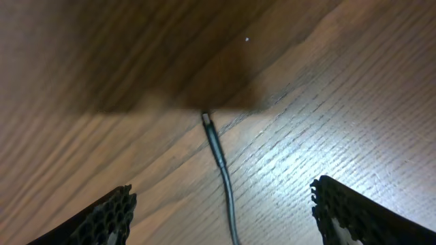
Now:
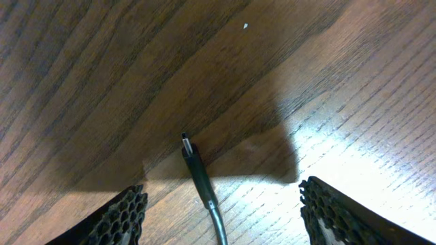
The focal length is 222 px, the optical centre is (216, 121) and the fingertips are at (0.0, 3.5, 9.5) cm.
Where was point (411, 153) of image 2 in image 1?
[370, 131]
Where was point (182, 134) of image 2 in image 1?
[203, 111]
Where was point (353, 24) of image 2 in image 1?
[321, 38]
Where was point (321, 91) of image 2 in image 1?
[301, 84]
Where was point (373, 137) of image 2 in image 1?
[341, 119]
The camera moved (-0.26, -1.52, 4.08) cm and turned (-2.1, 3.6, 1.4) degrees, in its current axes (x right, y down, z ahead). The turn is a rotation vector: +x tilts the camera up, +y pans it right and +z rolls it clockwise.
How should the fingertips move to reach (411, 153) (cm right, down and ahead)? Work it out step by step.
Same point in image 1: (370, 131)
Lens distortion: small
With the camera's turn undone = (370, 131) rotated by (2.1, -3.6, -1.4) degrees = (350, 119)
Parallax in x = 350 − 411 = -61 px
Pixels from centre = 350 − 216 = 134 px
Depth = (focal length × move right − pixels from centre × move ahead) / parallax = (222 × (-0.26) − 134 × 4.08) / (-61) = (-57.72 − 546.72) / (-61) = -604.44 / (-61) = 9.9 cm
Right of the camera = (x − centre x) × depth / focal length = (411 − 216) × 9.9 / 222 = 8.7 cm
Down from the camera = (y − centre y) × depth / focal length = (153 − 121) × 9.9 / 222 = 1.4 cm
From the fingertips = (right, down, depth) − fingertips = (8.7, 1.4, 9.9) − (0.0, 3.5, 9.5) = (8.7, -2.1, 0.4) cm
Between the fingers? no
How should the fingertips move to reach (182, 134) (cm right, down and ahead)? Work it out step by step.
Same point in image 1: (203, 111)
Lens distortion: small
With the camera's turn undone = (203, 111) rotated by (2.1, -3.6, -1.4) degrees = (189, 103)
Parallax in y = 103 − 134 = -31 px
Pixels from centre = 103 − 121 = -18 px
Depth = (focal length × move down − pixels from centre × move ahead) / parallax = (222 × (-1.52) − (-18) × 4.08) / (-31) = (-337.44 − (-73.44)) / (-31) = -264 / (-31) = 8.5 cm
Right of the camera = (x − centre x) × depth / focal length = (182 − 216) × 8.5 / 222 = -1.3 cm
Down from the camera = (y − centre y) × depth / focal length = (134 − 121) × 8.5 / 222 = 0.5 cm
From the fingertips = (right, down, depth) − fingertips = (-1.3, 0.5, 8.5) − (0.0, 3.5, 9.5) = (-1.3, -3.0, -1.0) cm
Between the fingers? no
